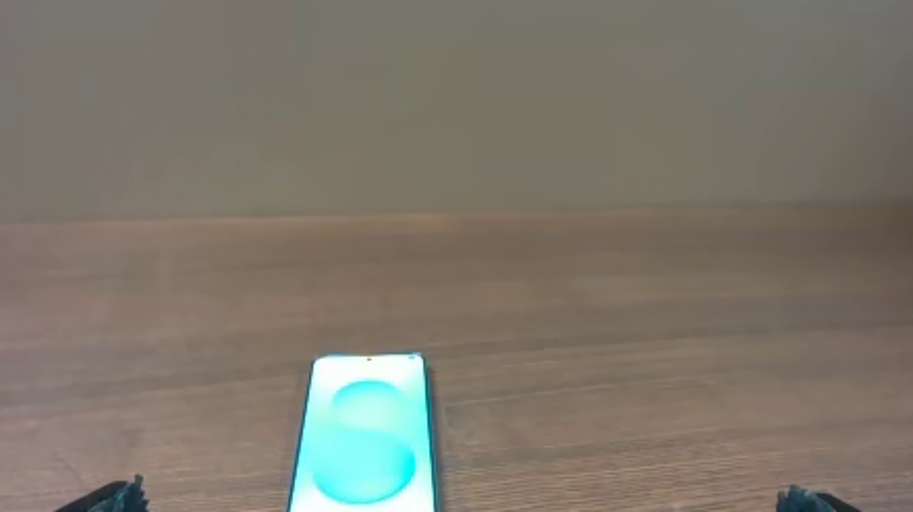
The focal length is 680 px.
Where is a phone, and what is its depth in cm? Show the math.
Position in the image: (364, 500)
Opposite edges: (295, 459), (434, 459)
Size in the image = 434 - 295 = 139 px
Actual size ≈ 6.9 cm
Distance from the camera = focal length * actual size / size in the image = 680 * 6.9 / 139 = 33.8 cm
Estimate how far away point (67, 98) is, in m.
0.52
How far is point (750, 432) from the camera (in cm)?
38.5
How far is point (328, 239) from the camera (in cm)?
56.7
